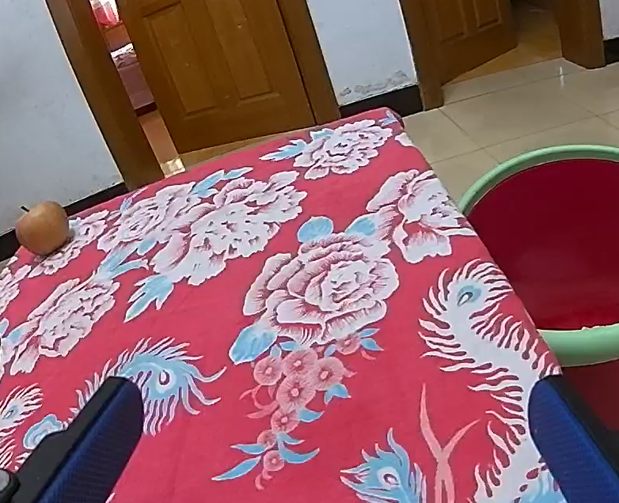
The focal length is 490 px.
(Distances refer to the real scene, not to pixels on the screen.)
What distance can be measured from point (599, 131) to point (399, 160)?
1.402 metres

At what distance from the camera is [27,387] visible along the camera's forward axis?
1.121 feet

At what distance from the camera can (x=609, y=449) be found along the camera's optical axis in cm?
7.5

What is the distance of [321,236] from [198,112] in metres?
2.094

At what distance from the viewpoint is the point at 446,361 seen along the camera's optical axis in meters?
0.253

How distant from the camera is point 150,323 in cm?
36.4

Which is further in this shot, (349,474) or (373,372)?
(373,372)

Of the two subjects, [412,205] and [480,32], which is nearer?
[412,205]

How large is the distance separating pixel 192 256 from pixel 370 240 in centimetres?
16.5

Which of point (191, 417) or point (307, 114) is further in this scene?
point (307, 114)

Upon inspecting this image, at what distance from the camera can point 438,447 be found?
212mm

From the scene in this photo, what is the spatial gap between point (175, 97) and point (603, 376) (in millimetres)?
2335

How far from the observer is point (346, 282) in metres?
0.335

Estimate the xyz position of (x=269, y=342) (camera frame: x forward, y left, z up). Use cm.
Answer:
(30.9, 2.6, -5.8)

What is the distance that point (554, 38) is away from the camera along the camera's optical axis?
2.411 m

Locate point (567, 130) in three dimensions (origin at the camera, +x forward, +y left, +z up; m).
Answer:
(1.522, -0.920, 0.434)

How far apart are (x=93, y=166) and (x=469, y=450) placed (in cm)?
210.1

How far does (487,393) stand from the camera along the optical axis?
0.743ft

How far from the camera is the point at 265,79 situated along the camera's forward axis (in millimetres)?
2103

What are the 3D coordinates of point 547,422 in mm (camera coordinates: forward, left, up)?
(101, -56, -41)

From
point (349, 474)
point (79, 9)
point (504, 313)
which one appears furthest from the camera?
point (79, 9)

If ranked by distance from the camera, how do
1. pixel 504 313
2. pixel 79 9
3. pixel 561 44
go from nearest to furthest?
pixel 504 313
pixel 79 9
pixel 561 44

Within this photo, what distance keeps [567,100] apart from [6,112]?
7.825ft
